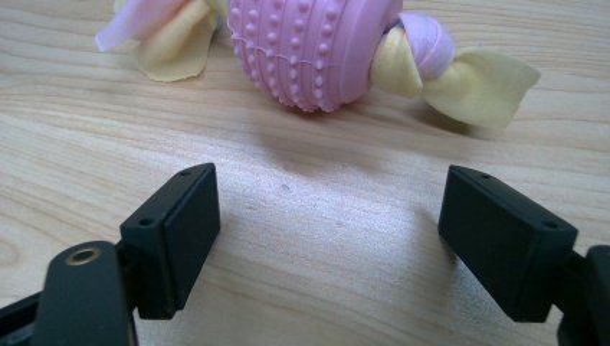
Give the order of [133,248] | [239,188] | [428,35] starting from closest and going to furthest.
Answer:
[133,248] < [428,35] < [239,188]

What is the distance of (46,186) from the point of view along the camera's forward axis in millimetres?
110

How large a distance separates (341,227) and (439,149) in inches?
1.90

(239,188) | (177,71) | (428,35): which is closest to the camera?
(428,35)

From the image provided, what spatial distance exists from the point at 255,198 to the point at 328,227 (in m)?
0.03

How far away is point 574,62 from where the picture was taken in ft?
0.45

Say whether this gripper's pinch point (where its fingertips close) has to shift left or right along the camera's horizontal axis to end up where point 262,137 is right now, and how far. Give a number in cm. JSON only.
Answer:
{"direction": "left", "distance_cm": 2.5}

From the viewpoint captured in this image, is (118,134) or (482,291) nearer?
(482,291)

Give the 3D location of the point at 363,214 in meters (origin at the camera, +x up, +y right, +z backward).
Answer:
(-0.014, 0.020, -0.104)

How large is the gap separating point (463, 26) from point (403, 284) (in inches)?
4.98

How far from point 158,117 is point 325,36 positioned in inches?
2.99

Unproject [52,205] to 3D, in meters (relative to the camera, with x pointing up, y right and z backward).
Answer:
(-0.011, -0.087, -0.107)

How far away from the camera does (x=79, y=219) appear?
0.10 meters

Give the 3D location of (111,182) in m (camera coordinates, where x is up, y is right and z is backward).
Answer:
(-0.003, -0.069, -0.111)

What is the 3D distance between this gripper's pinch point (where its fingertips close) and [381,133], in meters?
0.03

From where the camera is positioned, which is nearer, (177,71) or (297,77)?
(297,77)

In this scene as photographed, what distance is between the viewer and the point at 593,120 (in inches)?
4.83

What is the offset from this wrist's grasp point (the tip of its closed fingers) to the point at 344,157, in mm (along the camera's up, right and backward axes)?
(12, 6, -2)

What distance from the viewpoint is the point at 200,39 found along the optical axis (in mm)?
129

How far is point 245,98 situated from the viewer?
0.13 meters

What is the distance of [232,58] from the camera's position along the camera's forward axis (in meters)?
0.14

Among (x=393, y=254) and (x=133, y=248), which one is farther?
(x=393, y=254)

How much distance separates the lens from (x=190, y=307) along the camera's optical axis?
0.300 feet

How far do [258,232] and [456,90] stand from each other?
7.9 cm

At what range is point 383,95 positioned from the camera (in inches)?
5.02

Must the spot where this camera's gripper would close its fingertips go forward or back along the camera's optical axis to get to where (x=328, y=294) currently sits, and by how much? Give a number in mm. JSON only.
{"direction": "back", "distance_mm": 19}
